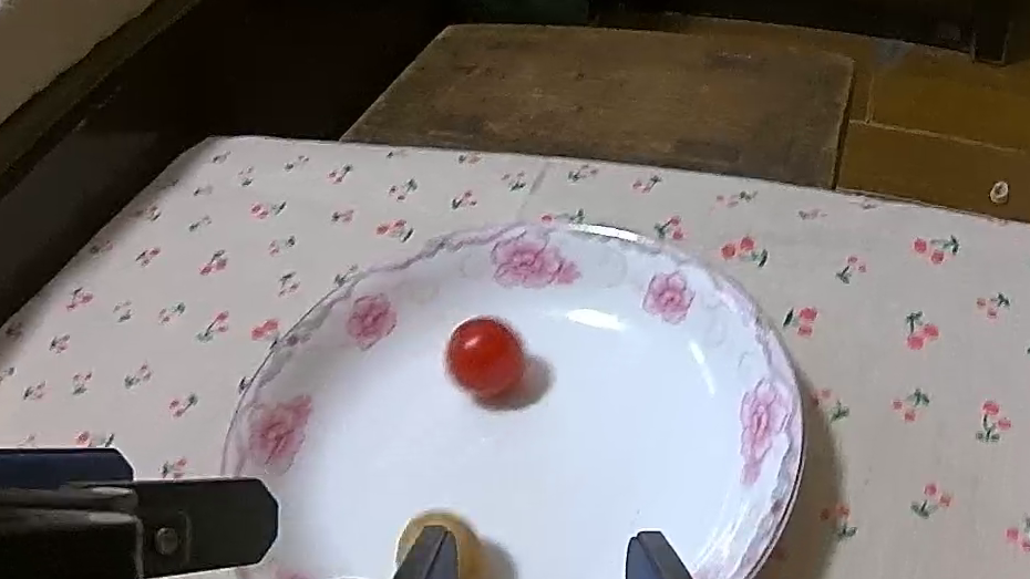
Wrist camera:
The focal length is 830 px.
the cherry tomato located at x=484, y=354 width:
2.9 cm
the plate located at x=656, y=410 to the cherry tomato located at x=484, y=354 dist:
6.2 cm
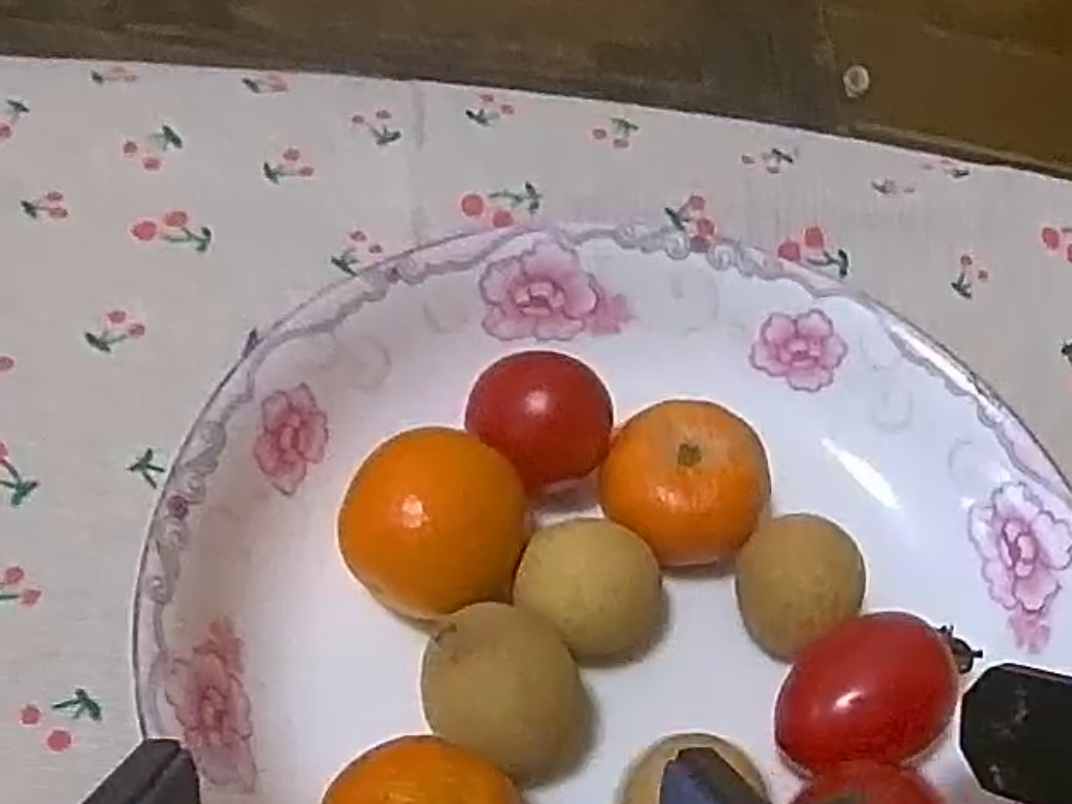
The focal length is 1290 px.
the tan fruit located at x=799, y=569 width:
2.6 cm
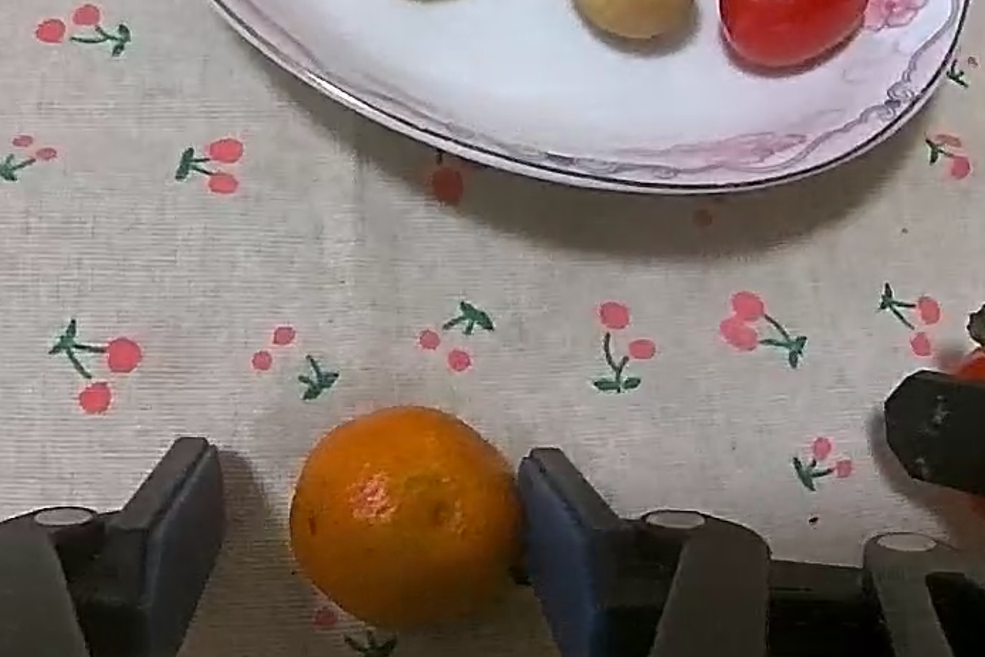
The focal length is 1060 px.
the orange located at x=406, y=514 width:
3.3 cm
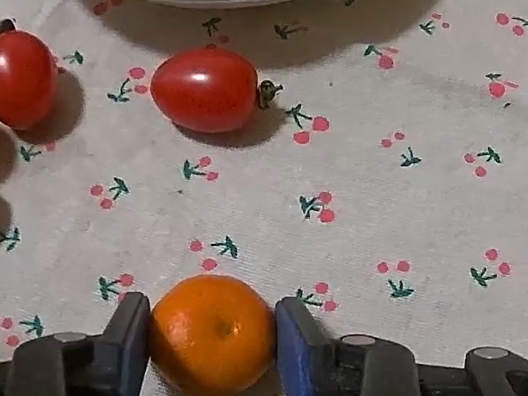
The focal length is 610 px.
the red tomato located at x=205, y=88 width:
3.6 cm
